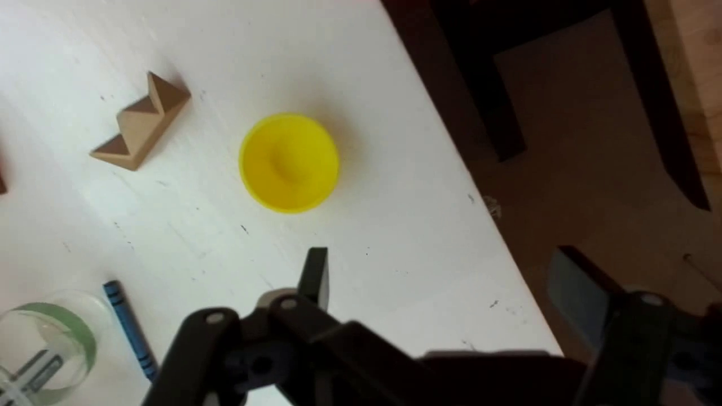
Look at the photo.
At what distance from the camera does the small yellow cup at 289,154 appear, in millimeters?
266 millimeters.
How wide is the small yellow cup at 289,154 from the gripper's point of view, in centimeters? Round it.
6 centimeters.
